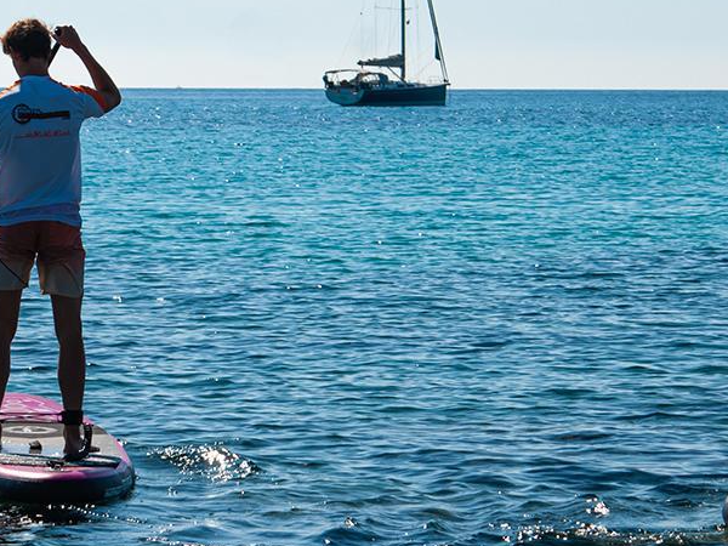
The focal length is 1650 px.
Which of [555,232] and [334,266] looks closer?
[334,266]

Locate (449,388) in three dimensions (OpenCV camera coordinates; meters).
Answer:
(0.72, 0.98, 13.89)

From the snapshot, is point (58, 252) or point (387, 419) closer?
point (58, 252)

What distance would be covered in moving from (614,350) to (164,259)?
11.3 m

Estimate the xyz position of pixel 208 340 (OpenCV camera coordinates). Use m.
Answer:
(-1.58, 0.68, 16.80)

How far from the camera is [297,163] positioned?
64275mm

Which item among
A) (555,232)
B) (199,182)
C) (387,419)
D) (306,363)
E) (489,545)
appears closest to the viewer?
(489,545)

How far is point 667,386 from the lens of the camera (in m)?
13.9

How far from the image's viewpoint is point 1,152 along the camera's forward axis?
31.3ft

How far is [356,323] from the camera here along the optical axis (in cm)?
1816

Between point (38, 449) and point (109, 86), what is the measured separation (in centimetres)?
232

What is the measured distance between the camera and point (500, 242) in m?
28.9

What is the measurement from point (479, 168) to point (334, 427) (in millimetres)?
46830

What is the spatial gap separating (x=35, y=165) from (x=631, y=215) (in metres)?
27.1

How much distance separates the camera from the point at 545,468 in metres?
10.9

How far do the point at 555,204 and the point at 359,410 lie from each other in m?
26.7

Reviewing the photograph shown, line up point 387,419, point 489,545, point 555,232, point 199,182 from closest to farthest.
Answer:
point 489,545
point 387,419
point 555,232
point 199,182

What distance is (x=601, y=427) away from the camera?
12.2 metres

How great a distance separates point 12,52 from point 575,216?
26.3m

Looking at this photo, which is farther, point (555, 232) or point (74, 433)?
point (555, 232)

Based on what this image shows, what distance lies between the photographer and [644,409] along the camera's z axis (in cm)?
1294

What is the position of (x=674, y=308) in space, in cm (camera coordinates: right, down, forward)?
(362, 42, 1919)

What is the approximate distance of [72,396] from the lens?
32.5 feet
